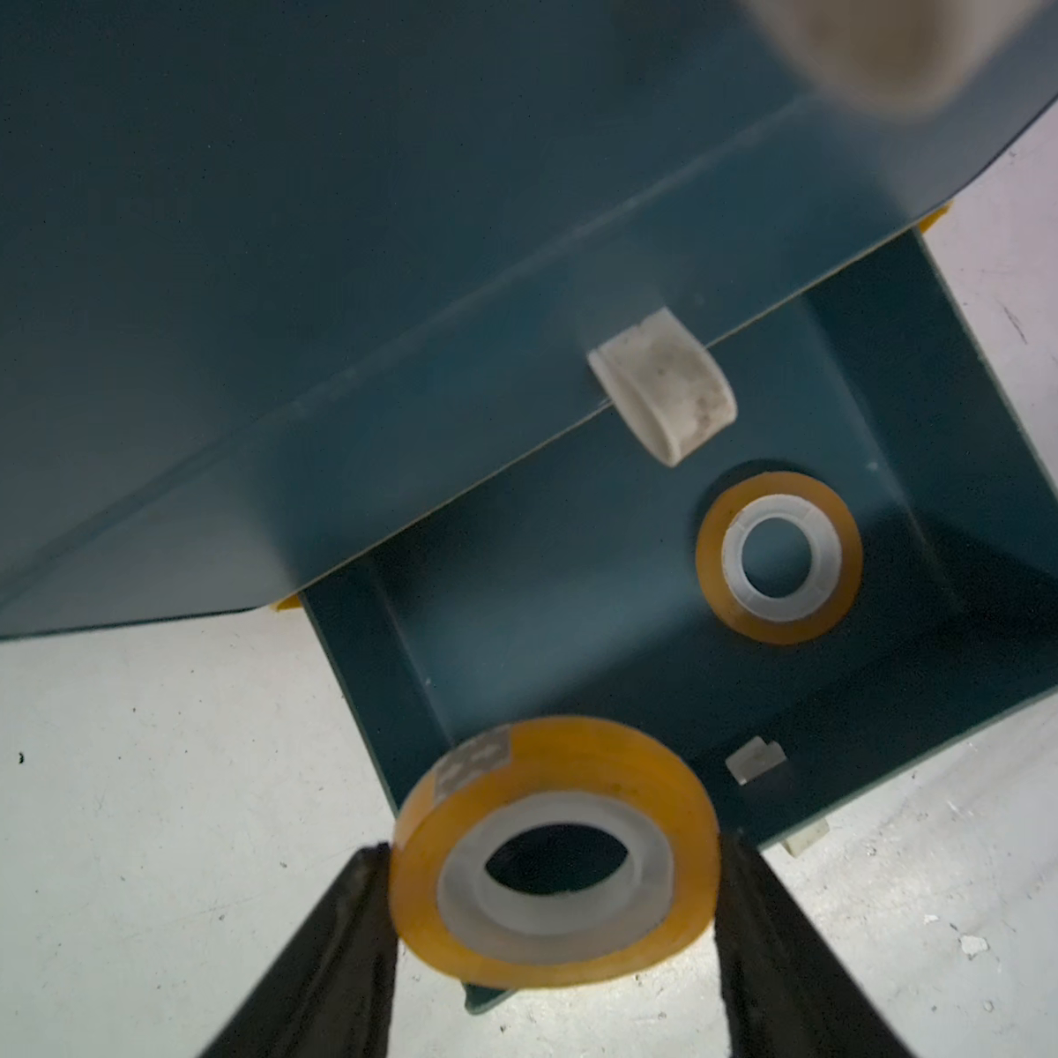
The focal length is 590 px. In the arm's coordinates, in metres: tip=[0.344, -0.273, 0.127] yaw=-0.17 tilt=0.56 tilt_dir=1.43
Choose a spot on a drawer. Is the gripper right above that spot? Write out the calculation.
Drawer: at (928, 705)
Spot straight below the gripper: (540, 718)
Error right in the image: about 0.109 m
Error up in the image: about 0.012 m
Image right, in the arm's axes = (cos(yaw), sin(yaw)) = (cos(-0.17), sin(-0.17)) = (0.986, -0.169)
Image up, in the arm's axes = (-sin(yaw), cos(yaw)) = (0.169, 0.986)
Move = error right * image right + error up * image up = 0.109 * (0.986, -0.169) + 0.012 * (0.169, 0.986) = (0.110, -0.007) m
Goal = tip + move = (0.344, -0.273) + (0.110, -0.007) = (0.454, -0.280) m
Distance to move = sqrt(0.110^2 + (-0.007)^2) = 0.110 m
Lined up (within 0.02 m)? 0.110 >= 0.02, so no
